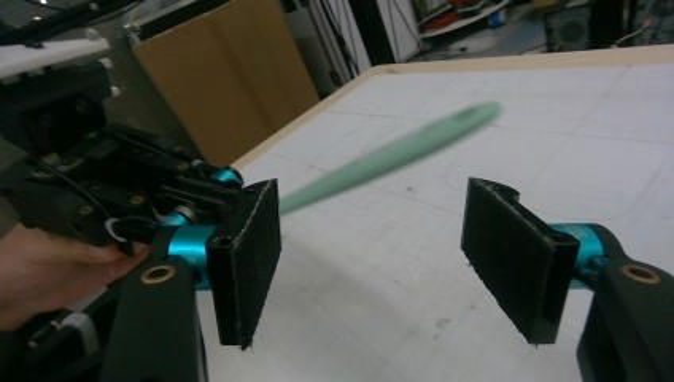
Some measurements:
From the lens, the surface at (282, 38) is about 1862 mm away.
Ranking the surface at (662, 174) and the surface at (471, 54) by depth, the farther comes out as the surface at (471, 54).
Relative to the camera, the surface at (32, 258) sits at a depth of 199 mm.
